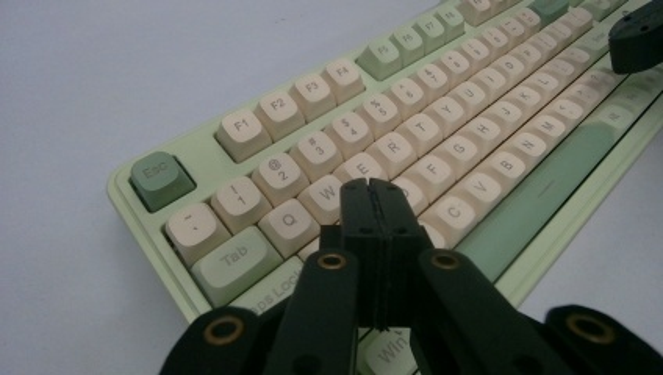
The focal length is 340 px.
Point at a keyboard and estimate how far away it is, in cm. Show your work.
Pixel: (477, 108)
Endpoints: (116, 170), (644, 144)
Size in the image = √((644 − 116)² + (170 − 144)²) = 529 px
Real size ≈ 24.7 cm
Distance from the camera = focal length × real size / size in the image = 340 × 24.7 / 529 = 15.9 cm
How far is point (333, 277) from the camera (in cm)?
6.5
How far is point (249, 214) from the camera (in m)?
0.125
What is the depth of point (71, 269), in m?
0.142
